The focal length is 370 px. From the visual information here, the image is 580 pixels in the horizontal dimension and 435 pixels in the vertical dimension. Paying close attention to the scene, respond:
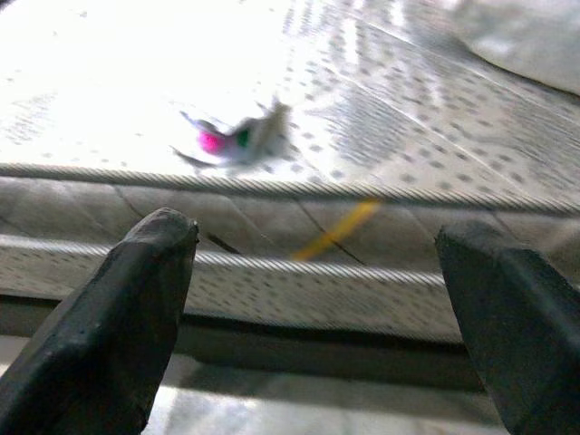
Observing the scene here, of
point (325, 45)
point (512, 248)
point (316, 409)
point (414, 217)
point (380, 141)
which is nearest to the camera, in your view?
point (512, 248)

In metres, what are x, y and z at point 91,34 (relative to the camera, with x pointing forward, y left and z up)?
(0.466, 0.249, 0.228)

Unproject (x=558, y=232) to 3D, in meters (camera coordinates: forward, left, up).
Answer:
(0.264, -0.192, -0.012)

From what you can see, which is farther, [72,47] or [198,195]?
[72,47]

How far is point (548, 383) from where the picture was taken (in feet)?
0.201

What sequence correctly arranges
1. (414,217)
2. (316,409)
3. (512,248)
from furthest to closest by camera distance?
(316,409), (414,217), (512,248)

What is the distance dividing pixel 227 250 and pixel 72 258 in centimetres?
16.0

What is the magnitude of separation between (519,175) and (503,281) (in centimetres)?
26.0

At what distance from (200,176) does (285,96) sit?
0.123m

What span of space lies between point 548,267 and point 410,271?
0.233 m

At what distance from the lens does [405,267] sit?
29.3 cm

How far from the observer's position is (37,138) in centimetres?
34.6

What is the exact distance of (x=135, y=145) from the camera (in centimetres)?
33.0

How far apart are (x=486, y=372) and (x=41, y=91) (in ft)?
1.540

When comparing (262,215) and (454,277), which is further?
(262,215)

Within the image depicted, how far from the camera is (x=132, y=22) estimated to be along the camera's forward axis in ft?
1.577

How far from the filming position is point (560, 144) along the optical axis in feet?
1.004

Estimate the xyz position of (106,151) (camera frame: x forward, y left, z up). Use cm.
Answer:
(32.8, 16.3, 5.6)

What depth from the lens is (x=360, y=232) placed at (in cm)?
28.3

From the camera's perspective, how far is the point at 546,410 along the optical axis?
6.3 centimetres

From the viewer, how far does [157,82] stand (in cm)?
39.0

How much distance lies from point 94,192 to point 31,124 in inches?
4.88

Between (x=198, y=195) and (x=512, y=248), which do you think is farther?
(x=198, y=195)
